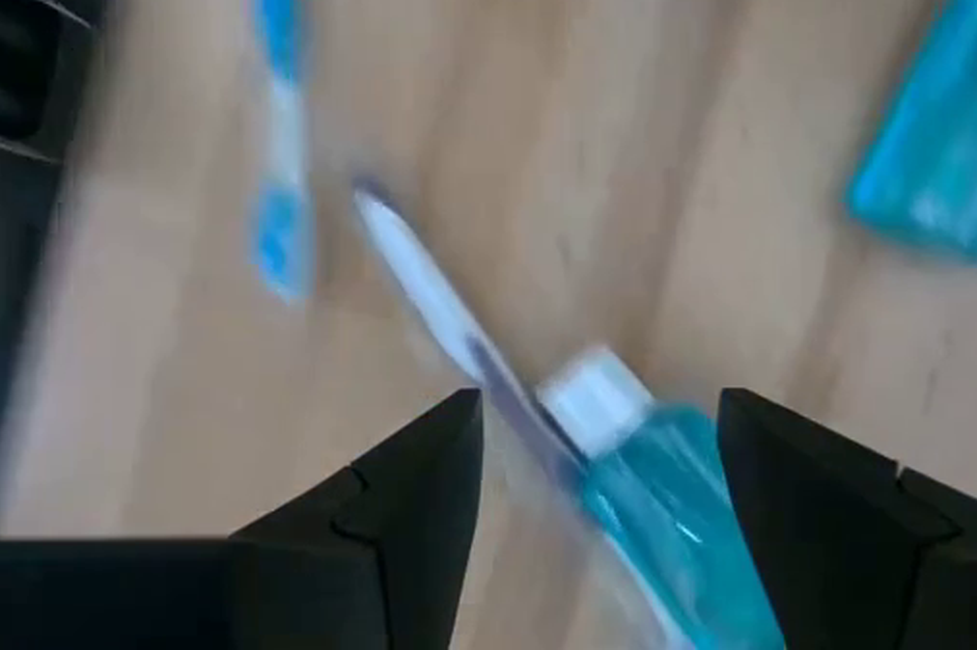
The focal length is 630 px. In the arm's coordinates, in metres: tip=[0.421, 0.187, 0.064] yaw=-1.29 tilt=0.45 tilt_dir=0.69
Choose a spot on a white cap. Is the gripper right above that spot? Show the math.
White cap: at (595, 398)
Where the gripper would land: (616, 392)
Gap right in the image ≈ -0.005 m
Gap up in the image ≈ -0.002 m
Image right, in the arm's axes = (cos(yaw), sin(yaw)) = (cos(-1.29), sin(-1.29)) = (0.277, -0.961)
Image up, in the arm's axes = (-sin(yaw), cos(yaw)) = (0.961, 0.277)
Move = gap right × image right + gap up × image up = -0.005 × (0.277, -0.961) + (-0.002) × (0.961, 0.277) = (-0.003, 0.004) m
Goal = tip + move = (0.421, 0.187) + (-0.003, 0.004) = (0.418, 0.191) m
Length of the move = √((-0.003)² + 0.004²) = 0.005 m
Lined up (within 0.02 m)? 0.005 < 0.02, so yes
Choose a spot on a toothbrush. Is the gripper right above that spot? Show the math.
Toothbrush: at (280, 243)
Where the gripper would land: (616, 392)
Gap right in the image ≈ -0.095 m
Gap up in the image ≈ 0.039 m
Image right, in the arm's axes = (cos(yaw), sin(yaw)) = (cos(-1.29), sin(-1.29)) = (0.277, -0.961)
Image up, in the arm's axes = (-sin(yaw), cos(yaw)) = (0.961, 0.277)
Move = gap right × image right + gap up × image up = -0.095 × (0.277, -0.961) + 0.039 × (0.961, 0.277) = (0.011, 0.102) m
Goal = tip + move = (0.421, 0.187) + (0.011, 0.102) = (0.432, 0.289) m
Length of the move = √(0.011² + 0.102²) = 0.103 m
Lined up (within 0.02 m)? 0.103 ≥ 0.02, so no
